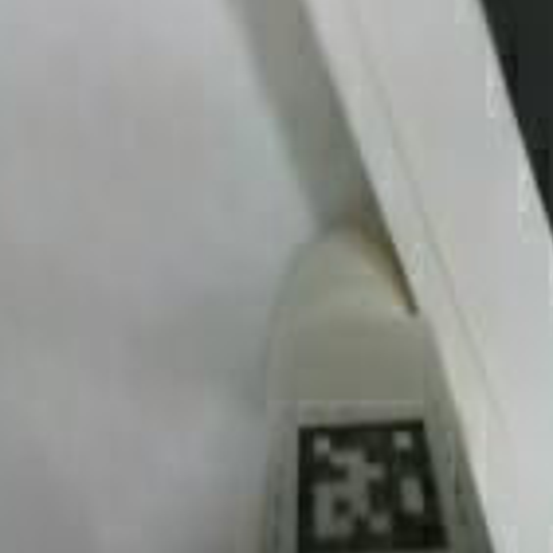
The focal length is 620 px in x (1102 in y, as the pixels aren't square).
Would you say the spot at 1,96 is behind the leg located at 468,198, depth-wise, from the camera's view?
yes
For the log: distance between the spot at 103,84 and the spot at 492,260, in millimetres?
87
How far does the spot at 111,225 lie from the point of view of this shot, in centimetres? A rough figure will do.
15
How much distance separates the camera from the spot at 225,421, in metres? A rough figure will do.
0.15
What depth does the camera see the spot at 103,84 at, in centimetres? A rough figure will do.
14
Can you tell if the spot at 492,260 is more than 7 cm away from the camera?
yes
